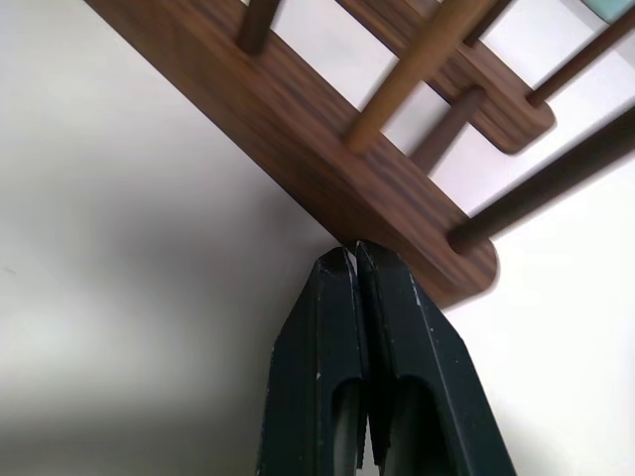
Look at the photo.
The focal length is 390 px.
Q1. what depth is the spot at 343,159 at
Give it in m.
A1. 0.098 m

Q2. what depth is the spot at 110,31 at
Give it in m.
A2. 0.114 m

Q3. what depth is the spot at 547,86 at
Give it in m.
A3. 0.171 m

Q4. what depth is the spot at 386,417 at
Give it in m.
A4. 0.061 m

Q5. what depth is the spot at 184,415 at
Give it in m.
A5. 0.080 m

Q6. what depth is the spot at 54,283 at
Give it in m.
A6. 0.080 m

